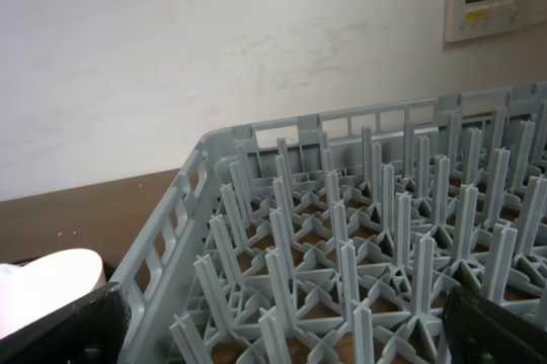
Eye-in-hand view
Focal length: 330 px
what's the forward distance to the bowl at (29, 297) from the fingertips along the gripper's axis
Use mm. -> 191 mm
Quick one: lateral offset from the jaws to the bowl at (29, 297) (mm)? -> Left by 270 mm
